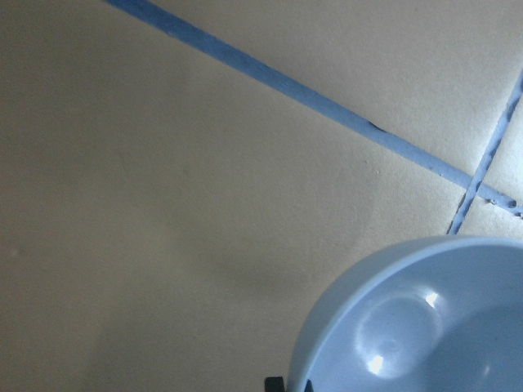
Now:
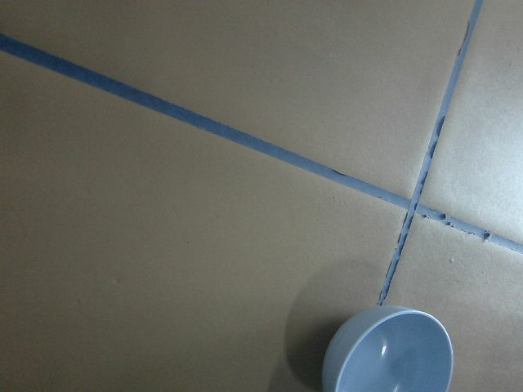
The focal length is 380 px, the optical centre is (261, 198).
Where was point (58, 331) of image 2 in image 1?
[6, 353]
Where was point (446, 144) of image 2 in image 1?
out of view
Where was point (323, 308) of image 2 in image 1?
hidden
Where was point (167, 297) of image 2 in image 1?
[159, 312]
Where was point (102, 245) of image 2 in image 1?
[70, 238]
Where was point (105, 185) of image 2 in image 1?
[76, 154]
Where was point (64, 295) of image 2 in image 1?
[14, 305]
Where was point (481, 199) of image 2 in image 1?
out of view
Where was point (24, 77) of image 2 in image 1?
out of view
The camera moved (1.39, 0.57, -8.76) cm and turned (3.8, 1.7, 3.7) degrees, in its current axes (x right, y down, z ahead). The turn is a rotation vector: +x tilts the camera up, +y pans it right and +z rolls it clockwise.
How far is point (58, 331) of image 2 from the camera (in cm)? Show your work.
Match in image 1: (6, 353)
Lens distortion: small
Corrected for the turn = (6, 353) rotated by (-3.8, -1.7, -3.7) degrees = (-7, 404)
Disparity in y = 404 - 331 = 73 px
Pixels from centre = 404 - 198 = 206 px
Depth = (focal length * move down - pixels from centre * move ahead) / disparity = (380 * 0.57 - 206 * (-8.76)) / 73 = (216.6 - (-1804.56)) / 73 = 2021.16 / 73 = 27.7 cm
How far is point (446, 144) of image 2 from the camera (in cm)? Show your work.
Match in image 1: out of view, so can't triangulate
Depth by eye ≈ 39.8 cm
